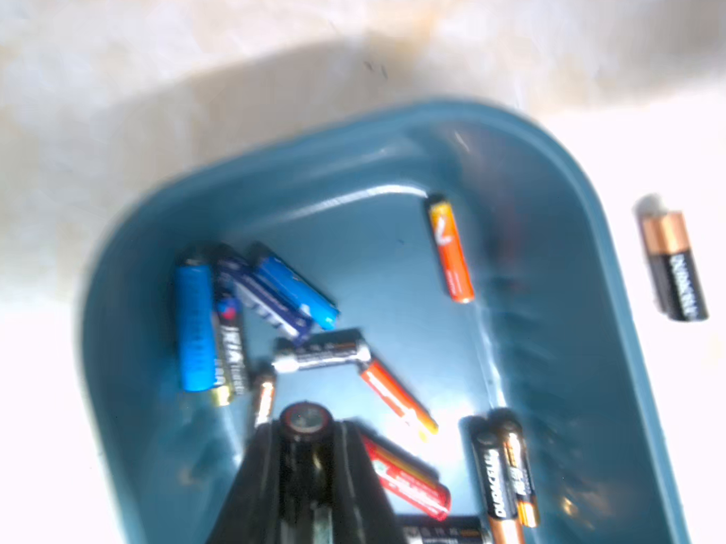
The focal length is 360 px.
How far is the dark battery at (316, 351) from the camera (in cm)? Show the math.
Physical size ≈ 4.3 cm
Opposite edges: (274, 357), (367, 345)
Apparent size = √((367 − 274)² + (357 − 345)²) = 94 px
Depth = focal length × physical size / apparent size = 360 × 4.3 / 94 = 16.5 cm
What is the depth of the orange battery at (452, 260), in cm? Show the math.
Physical size ≈ 4.5 cm
Opposite edges: (437, 202), (464, 302)
Apparent size = √((464 − 437)² + (302 − 202)²) = 104 px
Depth = focal length × physical size / apparent size = 360 × 4.5 / 104 = 15.6 cm
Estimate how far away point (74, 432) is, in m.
0.172
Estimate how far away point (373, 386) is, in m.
0.166
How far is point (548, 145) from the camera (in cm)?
10.7
